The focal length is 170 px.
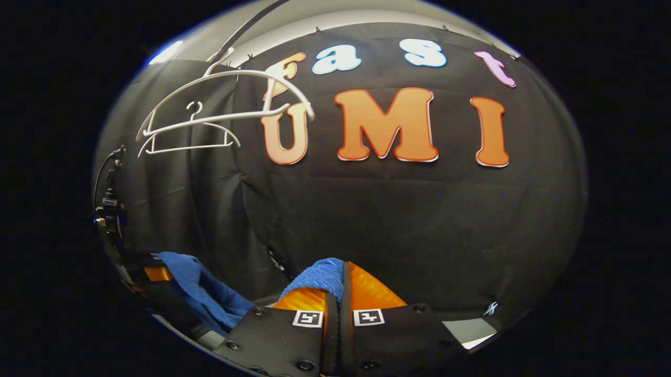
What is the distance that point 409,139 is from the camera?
0.528m

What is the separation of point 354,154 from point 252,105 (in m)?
0.758

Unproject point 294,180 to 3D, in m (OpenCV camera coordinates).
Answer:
(-0.203, -0.066, 0.779)

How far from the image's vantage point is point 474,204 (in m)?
0.465

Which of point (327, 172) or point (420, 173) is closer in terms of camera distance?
point (420, 173)

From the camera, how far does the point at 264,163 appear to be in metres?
0.879

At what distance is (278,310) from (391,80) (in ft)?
2.527

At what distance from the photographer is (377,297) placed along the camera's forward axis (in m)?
0.084

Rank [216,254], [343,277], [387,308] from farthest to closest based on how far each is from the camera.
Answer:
[216,254], [343,277], [387,308]

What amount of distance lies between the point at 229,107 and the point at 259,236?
97.9 centimetres

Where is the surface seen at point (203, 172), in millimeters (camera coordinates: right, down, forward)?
(-757, -133, 728)

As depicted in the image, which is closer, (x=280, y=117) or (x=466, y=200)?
(x=466, y=200)

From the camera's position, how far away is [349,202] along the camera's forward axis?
0.670 m

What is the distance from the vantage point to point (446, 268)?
0.533m

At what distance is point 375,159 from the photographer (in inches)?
23.52

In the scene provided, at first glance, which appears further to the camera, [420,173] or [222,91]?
[222,91]

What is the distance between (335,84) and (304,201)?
63.2 cm

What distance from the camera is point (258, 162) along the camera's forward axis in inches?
34.80

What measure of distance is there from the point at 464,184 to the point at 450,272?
0.426 m

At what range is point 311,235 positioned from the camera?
790 mm

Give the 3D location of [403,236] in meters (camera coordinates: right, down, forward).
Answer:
(0.260, 0.197, 0.600)

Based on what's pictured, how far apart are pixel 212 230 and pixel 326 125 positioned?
886 mm

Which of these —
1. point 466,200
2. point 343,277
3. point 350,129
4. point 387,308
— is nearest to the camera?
point 387,308
